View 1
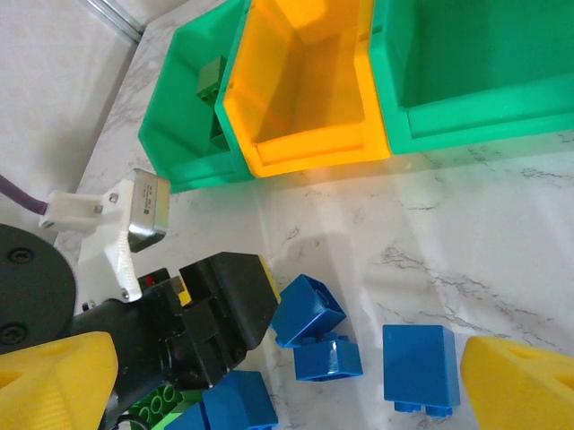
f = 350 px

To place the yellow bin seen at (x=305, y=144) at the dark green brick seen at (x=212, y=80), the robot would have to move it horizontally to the left in the image.
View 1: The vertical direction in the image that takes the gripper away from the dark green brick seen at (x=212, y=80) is down.
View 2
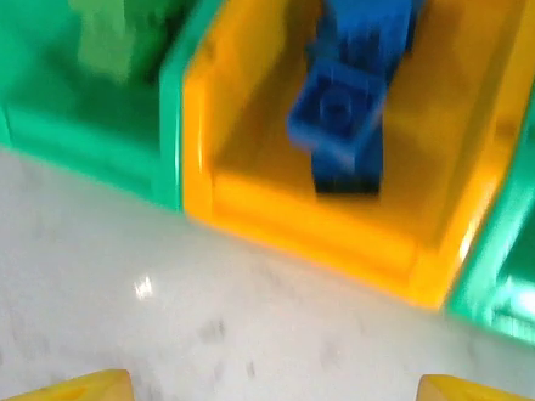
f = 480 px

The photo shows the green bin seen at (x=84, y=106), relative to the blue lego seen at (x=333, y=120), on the left.
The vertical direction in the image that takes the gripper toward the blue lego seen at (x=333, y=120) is up.
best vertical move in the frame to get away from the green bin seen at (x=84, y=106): down
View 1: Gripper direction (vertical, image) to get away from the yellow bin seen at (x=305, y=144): down.
